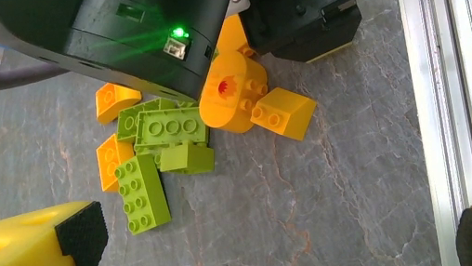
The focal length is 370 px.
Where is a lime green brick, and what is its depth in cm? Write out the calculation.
Location: (146, 210)
Edge pixels: (132, 158), (151, 228)
Size in the image = sqrt((151 - 132)**2 + (228 - 158)**2) = 73 px
Actual size ~ 6.2 cm
Depth = focal length * actual size / size in the image = 370 * 6.2 / 73 = 31.4 cm
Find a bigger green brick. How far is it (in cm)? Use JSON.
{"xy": [166, 128], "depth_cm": 32.4}
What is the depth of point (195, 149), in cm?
30.1
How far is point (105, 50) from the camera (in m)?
0.095
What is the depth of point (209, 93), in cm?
29.5
